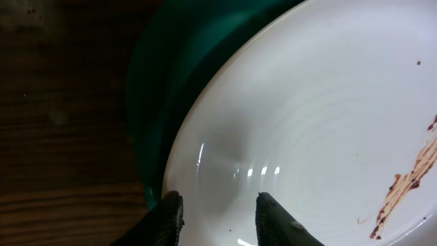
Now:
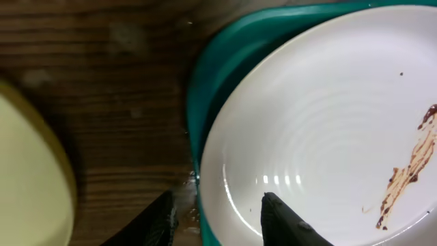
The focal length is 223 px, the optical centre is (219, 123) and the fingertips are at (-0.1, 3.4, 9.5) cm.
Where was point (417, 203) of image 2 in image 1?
[415, 210]
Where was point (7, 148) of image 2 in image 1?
out of view
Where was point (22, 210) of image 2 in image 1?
out of view
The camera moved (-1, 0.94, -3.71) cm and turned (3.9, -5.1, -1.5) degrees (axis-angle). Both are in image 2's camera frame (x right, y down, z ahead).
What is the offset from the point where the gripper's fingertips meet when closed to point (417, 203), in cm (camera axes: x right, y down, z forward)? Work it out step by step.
In image 1: (415, 210)
Lens distortion: small
Without the rotation = (415, 210) rotated by (-3.9, 5.1, 1.5) degrees = (458, 243)
Disparity in x = 458 - 417 = 41 px
Pixels from centre = 458 - 219 = 239 px
Depth = (focal length * move right - pixels from centre * move ahead) / disparity = (223 * (-1) - 239 * (-3.71)) / 41 = (-223 - (-886.69)) / 41 = 663.69 / 41 = 16.2 cm
Right of the camera ≈ 14.6 cm
Down from the camera ≈ 5.9 cm
Offset = (right, down, depth) - fingertips = (14.6, 5.9, 16.2) - (-0.1, 3.4, 9.5) = (14.7, 2.5, 6.7) cm
Between the fingers? no
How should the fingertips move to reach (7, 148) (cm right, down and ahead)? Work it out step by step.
In image 1: out of view, so can't triangulate
Depth by eye ≈ 14.0 cm
Right of the camera ≈ -13.5 cm
Down from the camera ≈ 1.6 cm
Offset = (right, down, depth) - fingertips = (-13.5, 1.6, 14.0) - (-0.1, 3.4, 9.5) = (-13.4, -1.8, 4.5) cm
Between the fingers? no
